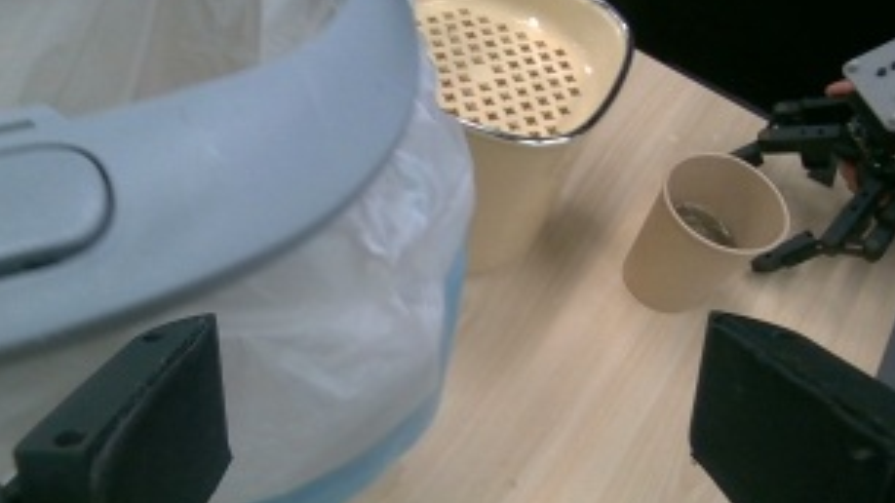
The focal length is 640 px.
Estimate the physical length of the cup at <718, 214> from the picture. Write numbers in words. four inches
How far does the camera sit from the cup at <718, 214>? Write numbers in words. sixteen inches
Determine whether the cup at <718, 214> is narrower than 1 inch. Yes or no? no
